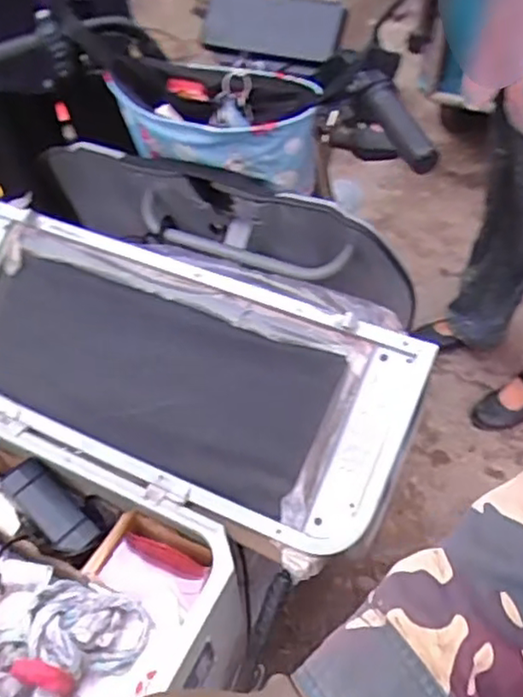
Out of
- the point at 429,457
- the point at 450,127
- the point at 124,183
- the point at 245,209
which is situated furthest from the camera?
the point at 450,127

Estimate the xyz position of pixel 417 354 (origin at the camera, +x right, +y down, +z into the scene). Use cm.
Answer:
(19.6, 0.7, 82.6)

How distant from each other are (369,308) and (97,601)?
518 mm

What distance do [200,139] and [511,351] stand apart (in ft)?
3.44

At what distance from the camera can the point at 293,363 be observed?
886mm

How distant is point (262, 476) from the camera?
85.2 centimetres

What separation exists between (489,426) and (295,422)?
83.7 cm

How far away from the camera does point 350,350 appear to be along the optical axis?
85.5 cm

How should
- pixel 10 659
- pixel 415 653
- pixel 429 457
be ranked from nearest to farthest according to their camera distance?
pixel 415 653
pixel 10 659
pixel 429 457

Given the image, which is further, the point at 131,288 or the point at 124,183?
the point at 124,183

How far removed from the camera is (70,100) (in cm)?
126.5

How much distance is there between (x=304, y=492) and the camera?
820 millimetres

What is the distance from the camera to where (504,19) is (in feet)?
3.16

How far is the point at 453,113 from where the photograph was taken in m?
2.15

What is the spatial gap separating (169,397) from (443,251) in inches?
51.21

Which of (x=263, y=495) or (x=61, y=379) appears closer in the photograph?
(x=263, y=495)

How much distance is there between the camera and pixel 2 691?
2.592 ft

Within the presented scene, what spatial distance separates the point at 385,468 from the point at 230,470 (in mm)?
199

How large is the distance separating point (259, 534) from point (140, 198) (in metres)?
0.64

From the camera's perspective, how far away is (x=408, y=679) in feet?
1.00

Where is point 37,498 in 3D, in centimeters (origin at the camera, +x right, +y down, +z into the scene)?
(-32.5, 21.8, 95.4)

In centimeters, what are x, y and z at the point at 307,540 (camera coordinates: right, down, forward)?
(5.6, 23.3, 80.1)
